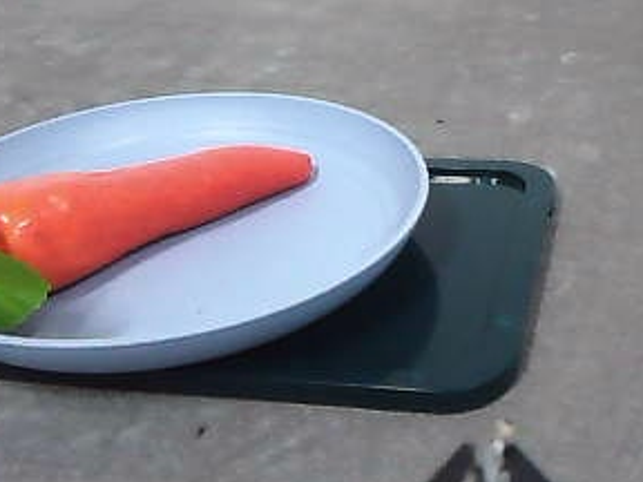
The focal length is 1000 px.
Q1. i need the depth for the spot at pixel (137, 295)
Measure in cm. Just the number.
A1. 38.5

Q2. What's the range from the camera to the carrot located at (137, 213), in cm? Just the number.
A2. 39.3

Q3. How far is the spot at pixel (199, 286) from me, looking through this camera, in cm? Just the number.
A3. 38.6

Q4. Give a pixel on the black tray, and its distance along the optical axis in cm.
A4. (449, 304), 36.2 centimetres

